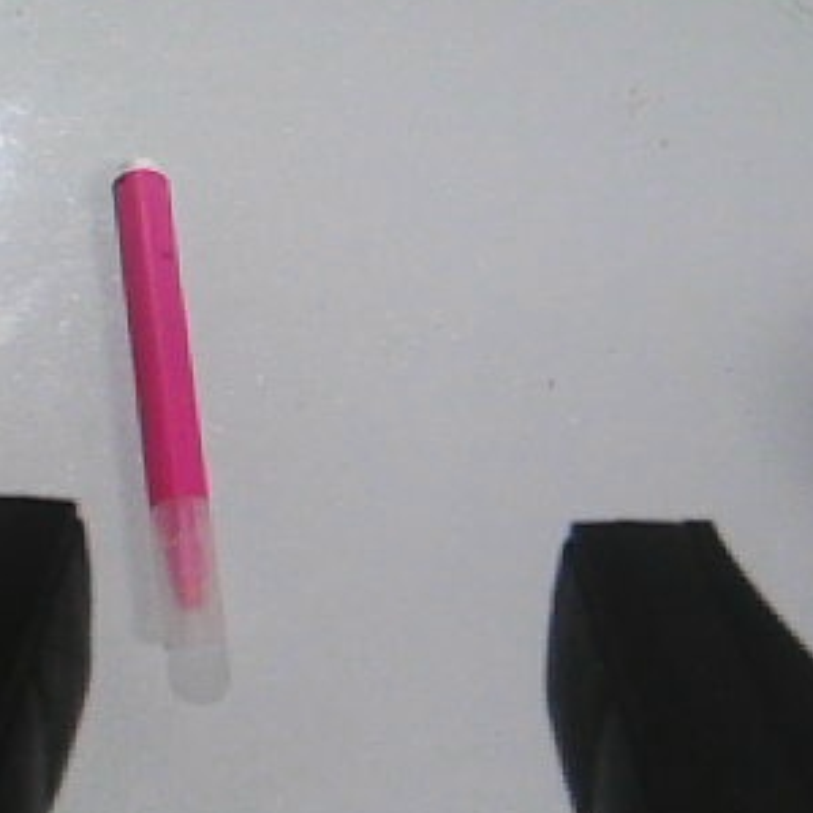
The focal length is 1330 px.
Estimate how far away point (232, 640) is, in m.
0.336
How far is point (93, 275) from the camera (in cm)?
36.7
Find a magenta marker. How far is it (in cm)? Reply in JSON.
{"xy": [175, 474], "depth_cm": 33.5}
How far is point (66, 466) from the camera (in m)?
0.345
